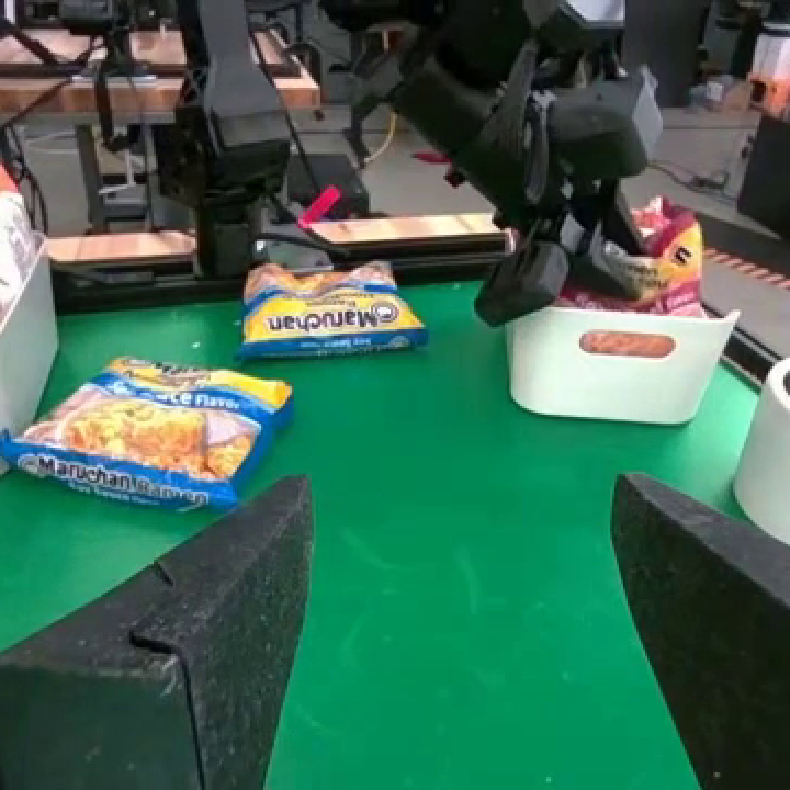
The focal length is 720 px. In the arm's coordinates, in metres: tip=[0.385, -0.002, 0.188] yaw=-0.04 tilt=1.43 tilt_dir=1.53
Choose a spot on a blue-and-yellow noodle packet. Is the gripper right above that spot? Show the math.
Blue-and-yellow noodle packet: at (156, 439)
Going straight down, the gripper lands: below the image
Offset right in the image ≈ -0.145 m
Offset up in the image ≈ 0.235 m
Image right, in the arm's axes = (cos(yaw), sin(yaw)) = (cos(-0.04), sin(-0.04)) = (0.999, -0.040)
Image up, in the arm's axes = (-sin(yaw), cos(yaw)) = (0.040, 0.999)
Move = offset right · image right + offset up · image up = -0.145 · (0.999, -0.040) + 0.235 · (0.040, 0.999) = (-0.135, 0.241) m
Target = tip + move = (0.385, -0.002) + (-0.135, 0.241) = (0.250, 0.239) m
Length of the move = √((-0.135)² + 0.241²) = 0.276 m
Lined up (within 0.02 m)? 0.276 ≥ 0.02, so no
